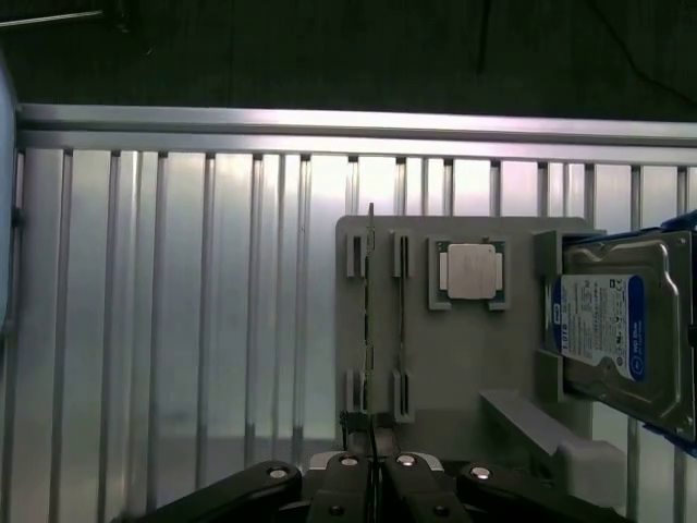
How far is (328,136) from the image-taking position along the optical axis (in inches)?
14.24

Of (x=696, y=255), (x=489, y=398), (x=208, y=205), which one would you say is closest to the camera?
(x=696, y=255)

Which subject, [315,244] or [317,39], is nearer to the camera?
[315,244]

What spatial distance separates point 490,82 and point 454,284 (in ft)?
3.58

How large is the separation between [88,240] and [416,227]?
0.27 m

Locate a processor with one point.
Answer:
(471,271)

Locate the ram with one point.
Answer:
(370, 316)

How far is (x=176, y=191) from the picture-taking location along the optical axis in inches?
14.00

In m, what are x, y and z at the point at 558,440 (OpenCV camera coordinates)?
(0.116, 0.096, 0.234)

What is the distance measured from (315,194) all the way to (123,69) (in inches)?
45.35

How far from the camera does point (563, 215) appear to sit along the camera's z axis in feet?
1.18

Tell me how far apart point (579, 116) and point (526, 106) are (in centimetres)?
16.0

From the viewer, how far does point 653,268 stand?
0.735 ft

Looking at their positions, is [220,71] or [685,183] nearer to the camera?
[685,183]

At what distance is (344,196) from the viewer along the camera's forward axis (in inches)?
14.06

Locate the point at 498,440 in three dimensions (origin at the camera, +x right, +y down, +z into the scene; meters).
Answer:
(0.122, 0.141, 0.344)

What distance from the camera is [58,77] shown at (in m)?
1.20

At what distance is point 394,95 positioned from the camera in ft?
3.98

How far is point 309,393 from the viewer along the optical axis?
350mm
